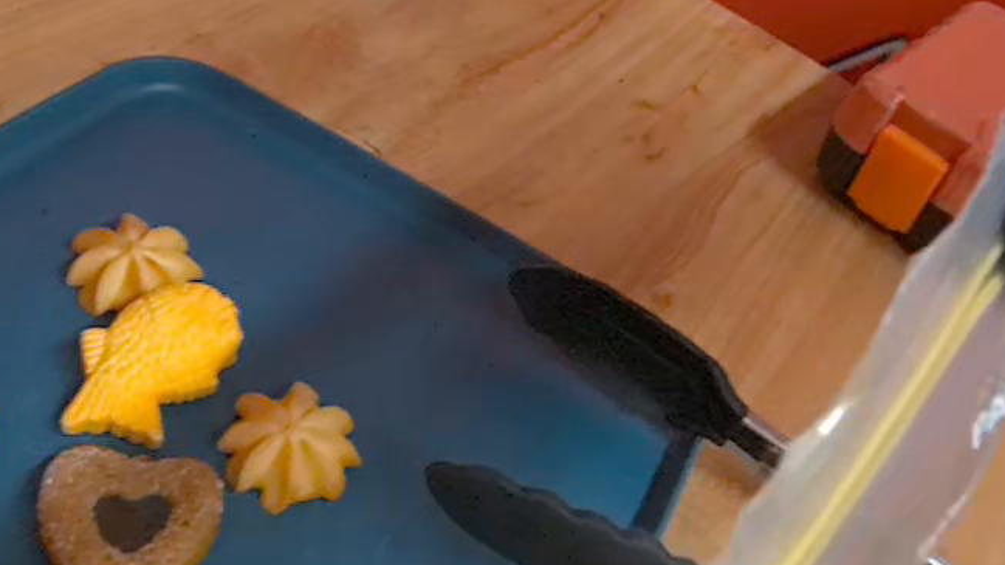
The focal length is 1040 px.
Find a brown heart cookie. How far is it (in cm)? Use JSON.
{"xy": [126, 511], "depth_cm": 28.7}
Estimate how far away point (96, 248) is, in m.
0.344
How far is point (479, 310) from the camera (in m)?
0.396
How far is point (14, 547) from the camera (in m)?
0.282
